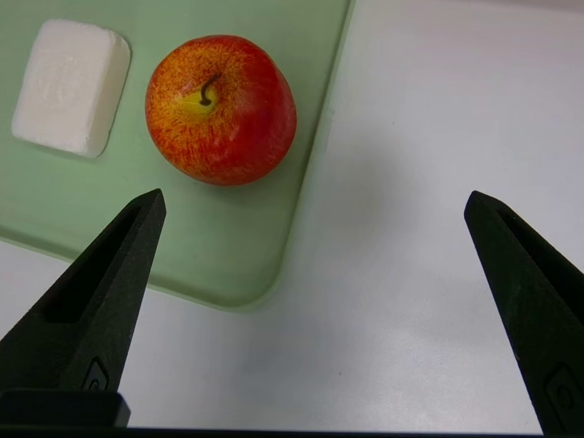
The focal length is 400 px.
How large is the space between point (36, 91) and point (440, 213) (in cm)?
27.4

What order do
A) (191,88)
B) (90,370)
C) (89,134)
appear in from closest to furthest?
(90,370) → (191,88) → (89,134)

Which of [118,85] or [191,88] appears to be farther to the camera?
[118,85]

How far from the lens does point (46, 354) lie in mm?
64

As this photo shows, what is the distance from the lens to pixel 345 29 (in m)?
0.257

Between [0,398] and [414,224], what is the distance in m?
0.222

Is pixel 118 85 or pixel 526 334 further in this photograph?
pixel 118 85

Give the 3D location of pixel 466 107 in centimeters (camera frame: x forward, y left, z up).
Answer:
(24.4, -10.7, 6.8)

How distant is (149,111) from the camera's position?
20.3 centimetres

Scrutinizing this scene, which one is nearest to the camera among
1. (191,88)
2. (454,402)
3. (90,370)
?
(90,370)

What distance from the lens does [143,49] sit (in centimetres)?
27.8

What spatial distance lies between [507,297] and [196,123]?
15.4cm

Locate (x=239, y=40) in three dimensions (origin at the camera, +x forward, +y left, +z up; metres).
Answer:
(0.197, 0.027, 0.090)

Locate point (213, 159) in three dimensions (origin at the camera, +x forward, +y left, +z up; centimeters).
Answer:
(19.5, 3.9, 2.9)

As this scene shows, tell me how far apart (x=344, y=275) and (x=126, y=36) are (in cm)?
22.8

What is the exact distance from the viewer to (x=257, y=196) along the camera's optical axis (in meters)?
0.256

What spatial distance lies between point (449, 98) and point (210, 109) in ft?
0.483

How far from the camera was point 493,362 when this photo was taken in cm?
22.9

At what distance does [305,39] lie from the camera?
0.261m

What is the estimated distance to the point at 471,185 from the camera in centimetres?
24.0

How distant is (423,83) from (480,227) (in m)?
0.167

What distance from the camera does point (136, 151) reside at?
10.70 inches
